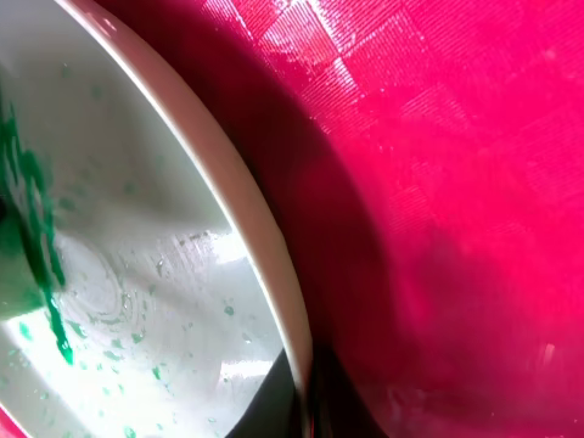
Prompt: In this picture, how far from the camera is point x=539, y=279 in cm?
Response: approximately 6.6 centimeters

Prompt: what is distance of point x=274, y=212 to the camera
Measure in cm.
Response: approximately 9.1 centimeters

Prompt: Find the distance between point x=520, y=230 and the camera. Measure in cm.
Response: approximately 6.4 centimeters

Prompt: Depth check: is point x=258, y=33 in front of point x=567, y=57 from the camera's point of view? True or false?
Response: false

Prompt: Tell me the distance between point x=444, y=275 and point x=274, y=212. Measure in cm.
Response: approximately 3.9 centimeters

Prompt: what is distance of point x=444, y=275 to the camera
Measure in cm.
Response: approximately 7.4 centimeters

